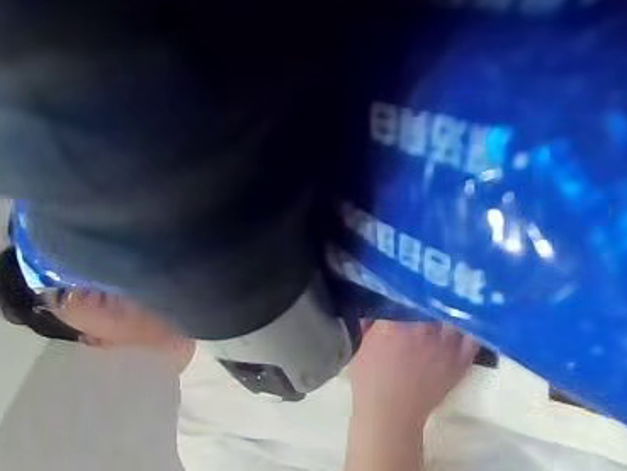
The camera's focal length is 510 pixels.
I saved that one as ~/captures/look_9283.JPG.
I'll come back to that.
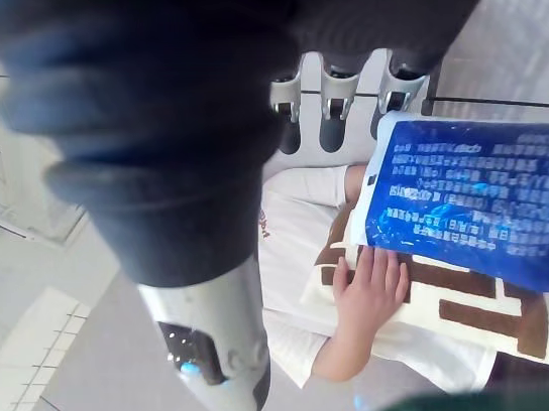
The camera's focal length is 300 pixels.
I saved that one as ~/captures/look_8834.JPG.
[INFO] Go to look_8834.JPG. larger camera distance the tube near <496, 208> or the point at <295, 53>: The tube near <496, 208>.
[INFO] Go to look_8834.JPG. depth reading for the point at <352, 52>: 77 millimetres.
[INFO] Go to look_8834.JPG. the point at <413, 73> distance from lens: 121 millimetres.
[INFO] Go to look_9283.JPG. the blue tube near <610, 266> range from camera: 48 millimetres.
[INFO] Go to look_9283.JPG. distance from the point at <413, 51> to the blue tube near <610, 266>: 33 millimetres.
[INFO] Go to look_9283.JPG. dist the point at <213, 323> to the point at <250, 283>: 11 millimetres.
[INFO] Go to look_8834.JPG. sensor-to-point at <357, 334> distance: 476 millimetres.
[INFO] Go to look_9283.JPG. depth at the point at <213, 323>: 84 millimetres.
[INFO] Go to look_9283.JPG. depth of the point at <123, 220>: 65 millimetres.
